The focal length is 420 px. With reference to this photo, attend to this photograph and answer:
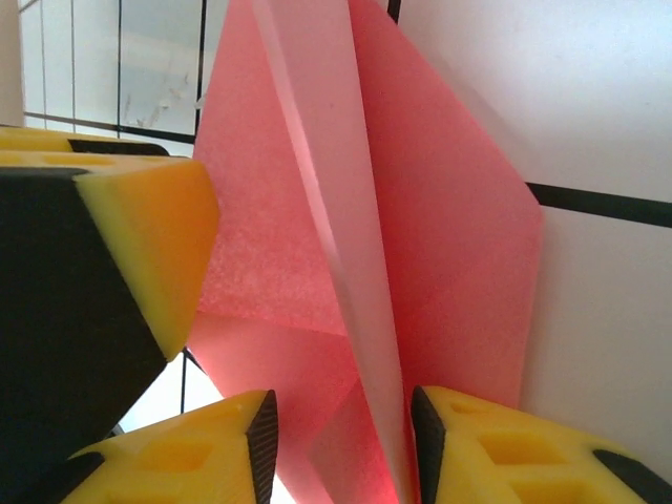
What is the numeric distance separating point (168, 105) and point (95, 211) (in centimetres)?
15.8

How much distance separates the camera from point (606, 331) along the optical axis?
74 mm

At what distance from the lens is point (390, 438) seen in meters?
0.085

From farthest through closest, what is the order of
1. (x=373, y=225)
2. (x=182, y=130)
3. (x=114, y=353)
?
(x=182, y=130)
(x=373, y=225)
(x=114, y=353)

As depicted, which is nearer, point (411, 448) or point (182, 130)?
point (411, 448)

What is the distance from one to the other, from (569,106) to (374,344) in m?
0.058

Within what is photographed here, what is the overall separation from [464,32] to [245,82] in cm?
6.4

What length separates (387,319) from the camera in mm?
92

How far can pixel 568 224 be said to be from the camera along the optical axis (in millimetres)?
78

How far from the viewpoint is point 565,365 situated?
0.262 ft

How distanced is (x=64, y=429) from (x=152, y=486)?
1.8 cm

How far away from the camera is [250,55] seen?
0.401 feet

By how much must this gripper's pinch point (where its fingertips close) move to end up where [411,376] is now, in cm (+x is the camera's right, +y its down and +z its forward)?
(1.7, -0.4, 1.0)

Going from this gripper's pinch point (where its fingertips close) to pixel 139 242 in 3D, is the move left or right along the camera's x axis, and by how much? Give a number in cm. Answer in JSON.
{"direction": "left", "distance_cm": 3.3}

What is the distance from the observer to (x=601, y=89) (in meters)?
0.072

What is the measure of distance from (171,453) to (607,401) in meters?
0.078

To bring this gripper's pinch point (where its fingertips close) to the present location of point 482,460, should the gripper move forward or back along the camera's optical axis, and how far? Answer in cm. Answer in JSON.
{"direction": "back", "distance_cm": 3.2}

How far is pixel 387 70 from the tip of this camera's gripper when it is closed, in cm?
7.9

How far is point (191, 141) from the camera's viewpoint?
0.181m

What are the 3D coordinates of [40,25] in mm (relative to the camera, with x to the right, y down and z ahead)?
(-262, -205, 365)

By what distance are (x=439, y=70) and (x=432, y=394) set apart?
7.1 cm

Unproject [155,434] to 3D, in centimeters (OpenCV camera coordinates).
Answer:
(-3.0, 3.0, 7.0)

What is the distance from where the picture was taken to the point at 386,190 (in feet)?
0.329

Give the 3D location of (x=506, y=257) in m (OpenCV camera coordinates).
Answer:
(0.035, 0.000, 0.085)

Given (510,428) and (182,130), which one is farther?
(182,130)

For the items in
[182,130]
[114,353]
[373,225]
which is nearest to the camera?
[114,353]

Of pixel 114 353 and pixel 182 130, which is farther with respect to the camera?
pixel 182 130
